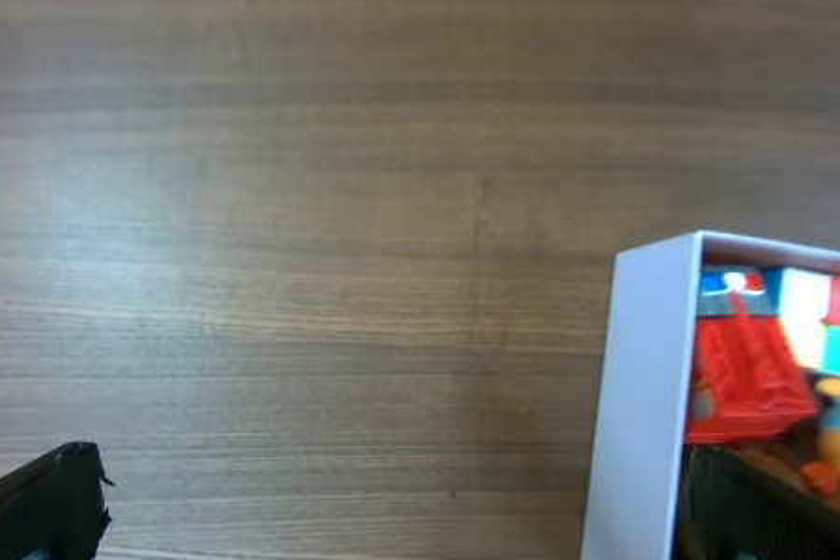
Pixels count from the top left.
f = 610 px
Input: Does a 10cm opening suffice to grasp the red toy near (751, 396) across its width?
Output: Yep.
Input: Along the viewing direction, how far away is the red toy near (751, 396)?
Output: 26.4cm.
